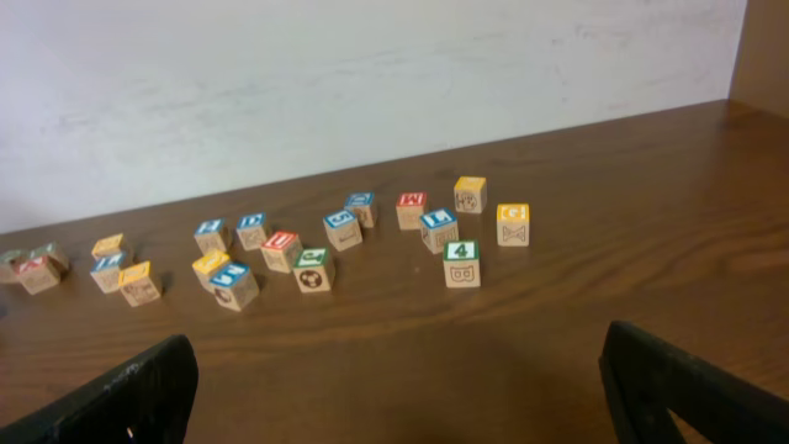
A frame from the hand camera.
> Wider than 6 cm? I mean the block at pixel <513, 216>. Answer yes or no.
no
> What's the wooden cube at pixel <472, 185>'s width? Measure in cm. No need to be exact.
about 3 cm
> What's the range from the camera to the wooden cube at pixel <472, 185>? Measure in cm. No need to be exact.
about 45 cm
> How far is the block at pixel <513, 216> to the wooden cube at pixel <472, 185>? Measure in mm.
about 78 mm
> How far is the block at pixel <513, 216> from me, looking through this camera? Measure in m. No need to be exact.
about 0.38 m
